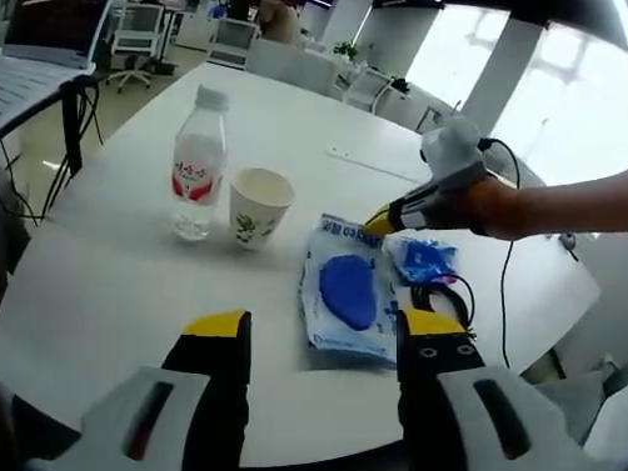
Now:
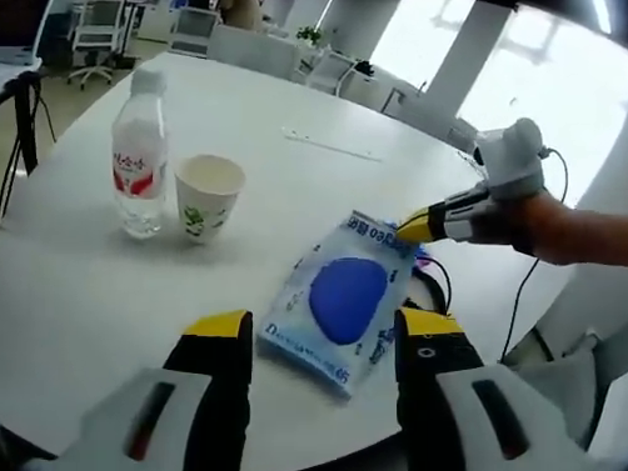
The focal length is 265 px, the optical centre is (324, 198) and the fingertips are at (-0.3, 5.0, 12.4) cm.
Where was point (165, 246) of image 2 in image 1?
[216, 249]
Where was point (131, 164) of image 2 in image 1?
[193, 172]
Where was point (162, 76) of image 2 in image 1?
[225, 96]
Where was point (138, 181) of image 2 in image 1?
[197, 189]
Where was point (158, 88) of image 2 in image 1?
[222, 106]
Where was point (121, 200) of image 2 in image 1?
[177, 204]
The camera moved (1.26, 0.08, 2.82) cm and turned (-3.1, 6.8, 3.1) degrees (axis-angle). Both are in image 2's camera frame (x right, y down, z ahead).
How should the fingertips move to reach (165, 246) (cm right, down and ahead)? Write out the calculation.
Same point in image 1: (216, 249)
Lens distortion: too large to triangulate
Depth ≈ 24.5 cm
Right of the camera ≈ -17.1 cm
Down from the camera ≈ 5.2 cm
From the fingertips = (right, down, depth) - fingertips = (-17.1, 5.2, 24.5) - (-0.3, 5.0, 12.4) = (-16.8, 0.2, 12.1) cm
Would closing now pinch that exact spot? no
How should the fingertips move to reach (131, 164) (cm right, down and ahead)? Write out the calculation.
Same point in image 1: (193, 172)
Lens distortion: too large to triangulate
Depth ≈ 17.8 cm
Right of the camera ≈ -16.2 cm
Down from the camera ≈ -2.9 cm
From the fingertips = (right, down, depth) - fingertips = (-16.2, -2.9, 17.8) - (-0.3, 5.0, 12.4) = (-15.9, -7.9, 5.4) cm
Would closing now pinch that exact spot? no
